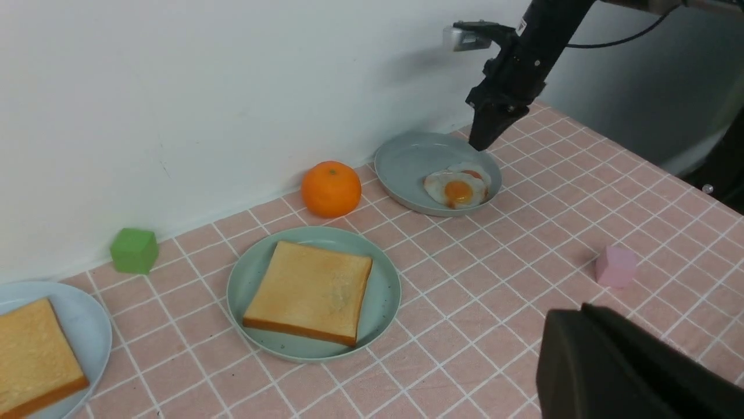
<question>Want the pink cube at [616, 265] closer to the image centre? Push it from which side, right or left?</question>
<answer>right</answer>
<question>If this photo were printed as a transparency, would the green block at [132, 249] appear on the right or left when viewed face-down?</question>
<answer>right</answer>
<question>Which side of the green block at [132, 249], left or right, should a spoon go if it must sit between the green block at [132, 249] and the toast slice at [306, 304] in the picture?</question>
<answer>right</answer>
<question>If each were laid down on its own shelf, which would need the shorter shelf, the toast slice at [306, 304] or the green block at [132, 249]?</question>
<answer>the green block</answer>
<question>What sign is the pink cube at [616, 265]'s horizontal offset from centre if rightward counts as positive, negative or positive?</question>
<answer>positive</answer>
